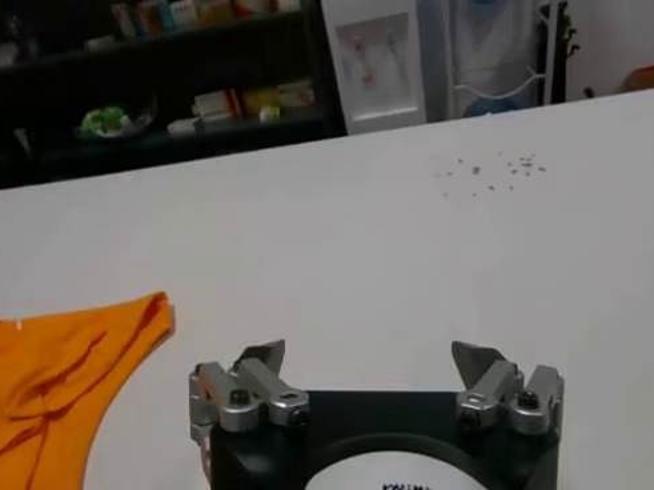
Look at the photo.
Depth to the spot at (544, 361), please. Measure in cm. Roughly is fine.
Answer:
28 centimetres
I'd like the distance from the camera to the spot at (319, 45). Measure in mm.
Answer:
1732 millimetres
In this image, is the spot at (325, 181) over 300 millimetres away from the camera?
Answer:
yes
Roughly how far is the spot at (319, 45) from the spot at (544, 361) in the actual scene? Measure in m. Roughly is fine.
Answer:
1.70 metres
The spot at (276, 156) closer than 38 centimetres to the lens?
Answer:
no
